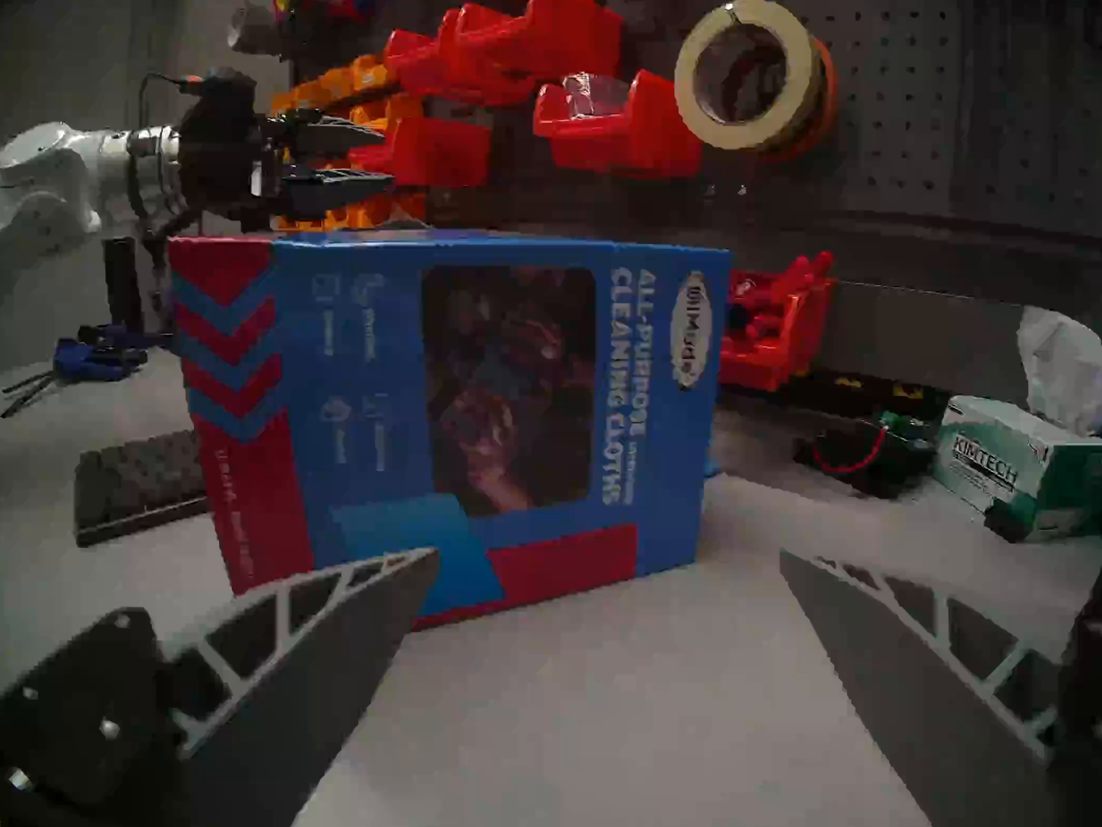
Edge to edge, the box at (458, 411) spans 9.2 inches.
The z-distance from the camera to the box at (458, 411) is 8.4 inches.
